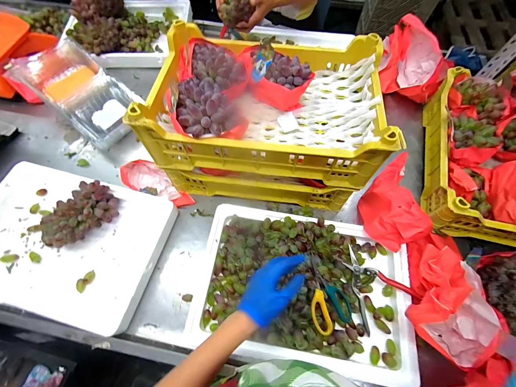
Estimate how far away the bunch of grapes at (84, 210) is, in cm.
55.4
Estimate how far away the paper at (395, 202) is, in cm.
57.1
